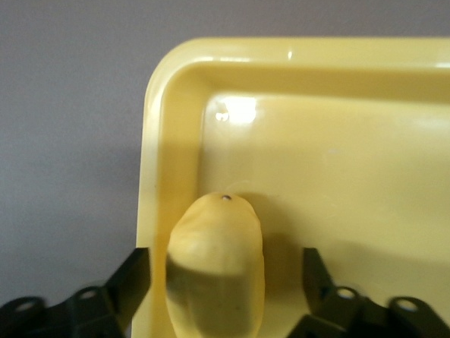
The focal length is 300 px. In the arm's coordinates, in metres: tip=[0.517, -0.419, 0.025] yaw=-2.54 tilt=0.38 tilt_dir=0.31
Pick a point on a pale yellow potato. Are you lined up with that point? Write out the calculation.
Pale yellow potato: pixel (216, 270)
Spot straight below the gripper: (226, 270)
Gap right in the picture ≈ -0.001 m
Gap up in the picture ≈ 0.003 m
Picture right, in the arm's axes = (cos(yaw), sin(yaw)) = (cos(-2.54), sin(-2.54)) = (-0.824, -0.566)
Picture up, in the arm's axes = (-sin(yaw), cos(yaw)) = (0.566, -0.824)
Move = gap right × picture right + gap up × picture up = -0.001 × (-0.824, -0.566) + 0.003 × (0.566, -0.824) = (0.003, -0.002) m
New position = tip + move = (0.517, -0.419) + (0.003, -0.002) = (0.520, -0.421) m
Distance to move = √(0.003² + (-0.002)²) = 0.004 m
Lined up (within 0.02 m)? 0.004 < 0.02, so yes
